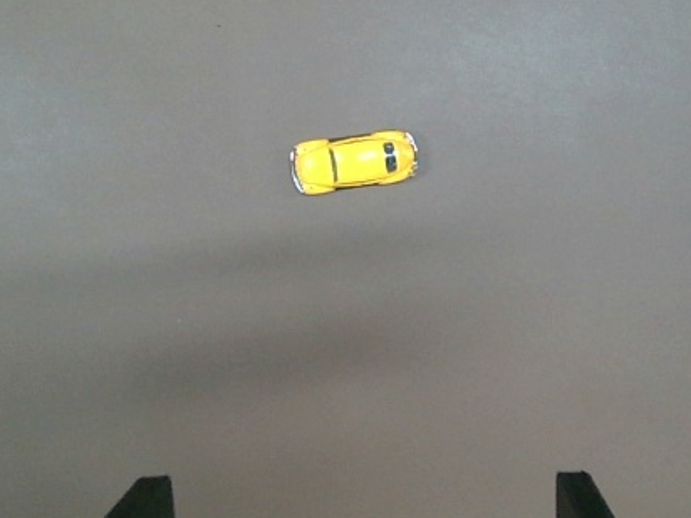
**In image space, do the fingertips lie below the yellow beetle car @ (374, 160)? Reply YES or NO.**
YES

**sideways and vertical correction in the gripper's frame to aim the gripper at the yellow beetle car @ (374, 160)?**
1.6 centimetres left, then 8.8 centimetres up

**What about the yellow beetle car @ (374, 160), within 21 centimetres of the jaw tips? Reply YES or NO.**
NO

